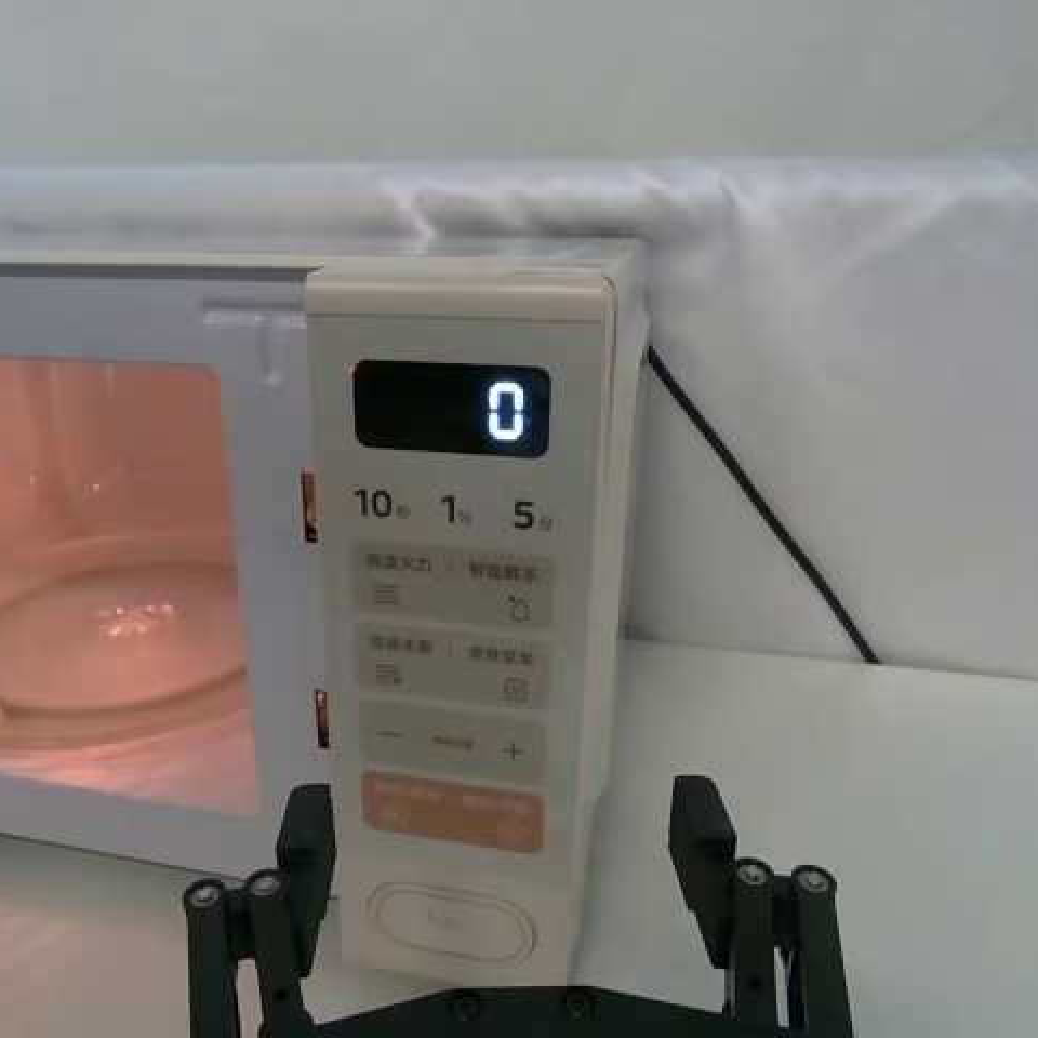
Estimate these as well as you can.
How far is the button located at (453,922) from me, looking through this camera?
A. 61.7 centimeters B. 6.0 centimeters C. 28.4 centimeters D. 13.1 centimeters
C
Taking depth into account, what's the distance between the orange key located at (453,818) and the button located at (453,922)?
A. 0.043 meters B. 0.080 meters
A
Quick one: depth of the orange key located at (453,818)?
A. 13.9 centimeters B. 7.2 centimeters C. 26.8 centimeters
C
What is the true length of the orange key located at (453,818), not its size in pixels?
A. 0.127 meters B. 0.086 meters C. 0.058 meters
C
